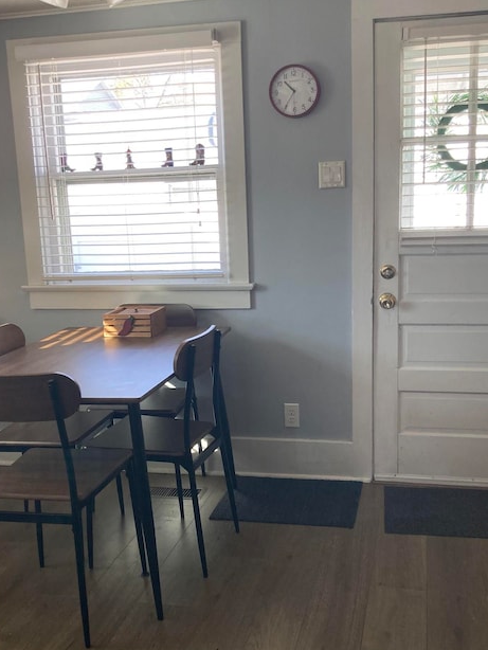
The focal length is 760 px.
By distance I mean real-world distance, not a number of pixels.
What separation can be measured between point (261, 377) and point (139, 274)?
789mm

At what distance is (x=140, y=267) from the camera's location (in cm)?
374

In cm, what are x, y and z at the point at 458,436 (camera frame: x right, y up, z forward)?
(100, -52, 350)

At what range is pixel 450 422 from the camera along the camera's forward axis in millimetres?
3512

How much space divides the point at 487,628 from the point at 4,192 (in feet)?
9.66

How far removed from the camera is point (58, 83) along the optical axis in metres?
3.66

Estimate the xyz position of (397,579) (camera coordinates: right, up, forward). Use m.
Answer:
(0.56, -0.92, 2.72)

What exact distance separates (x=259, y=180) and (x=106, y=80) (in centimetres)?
87

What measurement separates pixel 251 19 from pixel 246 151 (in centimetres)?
57

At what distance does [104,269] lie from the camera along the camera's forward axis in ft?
12.4

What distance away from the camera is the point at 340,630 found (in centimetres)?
243

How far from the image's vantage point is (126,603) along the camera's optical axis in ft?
8.63

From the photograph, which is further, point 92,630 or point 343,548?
point 343,548

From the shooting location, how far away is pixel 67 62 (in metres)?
3.62

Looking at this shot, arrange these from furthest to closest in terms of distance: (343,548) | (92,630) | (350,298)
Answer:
1. (350,298)
2. (343,548)
3. (92,630)

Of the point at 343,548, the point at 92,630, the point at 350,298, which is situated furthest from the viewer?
the point at 350,298

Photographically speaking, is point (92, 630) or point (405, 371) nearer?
point (92, 630)

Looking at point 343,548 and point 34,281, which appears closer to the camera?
point 343,548

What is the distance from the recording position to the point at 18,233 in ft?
12.6

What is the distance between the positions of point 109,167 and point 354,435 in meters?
1.74

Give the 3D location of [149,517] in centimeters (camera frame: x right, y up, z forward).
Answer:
(-32, -65, 254)

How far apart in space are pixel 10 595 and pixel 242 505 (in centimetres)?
110

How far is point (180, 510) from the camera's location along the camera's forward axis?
131 inches
